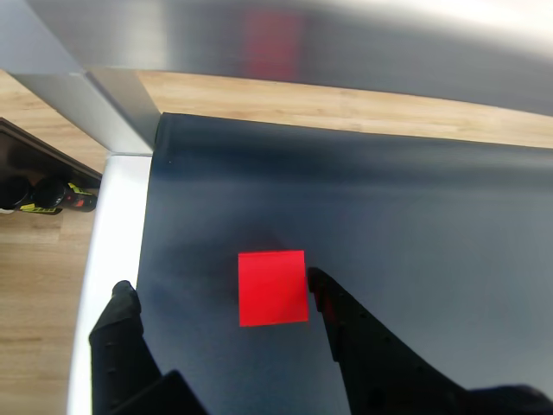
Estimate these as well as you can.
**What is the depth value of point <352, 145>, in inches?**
7.0in

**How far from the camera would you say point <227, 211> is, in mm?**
162mm

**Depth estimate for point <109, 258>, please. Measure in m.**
0.153m

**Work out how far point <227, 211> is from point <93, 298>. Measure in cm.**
11.0cm

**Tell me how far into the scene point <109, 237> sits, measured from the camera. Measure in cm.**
15.5cm

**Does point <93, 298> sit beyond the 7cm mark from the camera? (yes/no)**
yes

